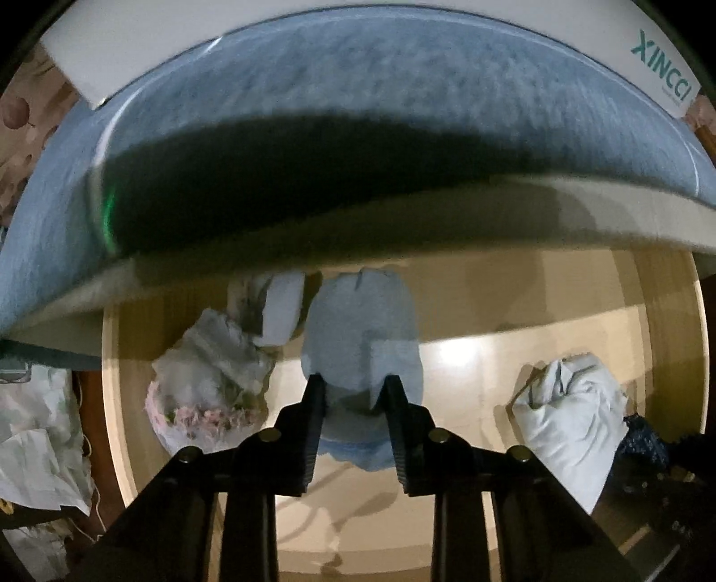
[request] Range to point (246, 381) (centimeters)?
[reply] 13 cm
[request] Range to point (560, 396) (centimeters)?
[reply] 12 cm
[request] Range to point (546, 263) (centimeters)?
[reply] 15 cm
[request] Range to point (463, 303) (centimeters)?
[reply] 15 cm
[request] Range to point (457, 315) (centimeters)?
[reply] 15 cm
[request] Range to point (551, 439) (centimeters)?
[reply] 11 cm
